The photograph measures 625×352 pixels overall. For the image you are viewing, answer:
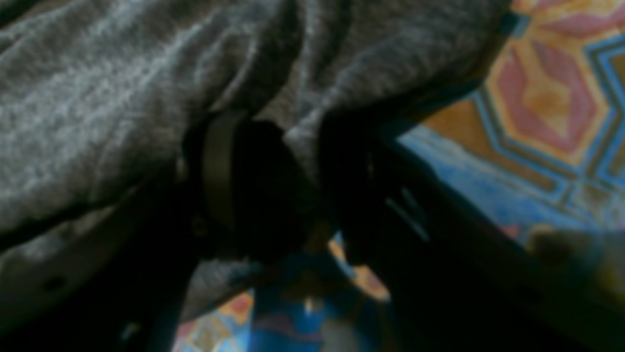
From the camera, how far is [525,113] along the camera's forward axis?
0.360 feet

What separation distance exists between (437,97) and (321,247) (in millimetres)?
59

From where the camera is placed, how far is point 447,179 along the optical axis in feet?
0.368

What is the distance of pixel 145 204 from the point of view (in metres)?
0.074

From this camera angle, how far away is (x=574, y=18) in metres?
0.111

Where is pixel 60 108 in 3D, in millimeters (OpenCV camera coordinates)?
(-107, -29, 139)

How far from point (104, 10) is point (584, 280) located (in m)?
0.196

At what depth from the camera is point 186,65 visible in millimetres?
123

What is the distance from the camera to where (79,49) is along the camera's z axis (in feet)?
0.472

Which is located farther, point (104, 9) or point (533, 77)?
point (104, 9)

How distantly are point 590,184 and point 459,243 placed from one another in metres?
0.063

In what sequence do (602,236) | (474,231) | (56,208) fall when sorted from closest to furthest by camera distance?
(474,231) → (602,236) → (56,208)

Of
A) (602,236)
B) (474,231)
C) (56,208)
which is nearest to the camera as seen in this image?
(474,231)

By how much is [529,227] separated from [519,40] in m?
0.059

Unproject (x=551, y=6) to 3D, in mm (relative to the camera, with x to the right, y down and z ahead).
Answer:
(75, -53, 113)

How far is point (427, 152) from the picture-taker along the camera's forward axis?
115 millimetres

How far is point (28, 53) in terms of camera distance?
145 mm

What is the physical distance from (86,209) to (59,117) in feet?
0.136

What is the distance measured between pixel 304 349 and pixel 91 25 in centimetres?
15.6

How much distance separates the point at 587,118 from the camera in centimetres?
10.5

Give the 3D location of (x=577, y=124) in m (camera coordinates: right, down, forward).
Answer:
(0.076, -0.015, 0.106)

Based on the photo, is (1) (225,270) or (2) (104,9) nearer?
(1) (225,270)

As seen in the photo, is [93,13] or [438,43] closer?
[438,43]
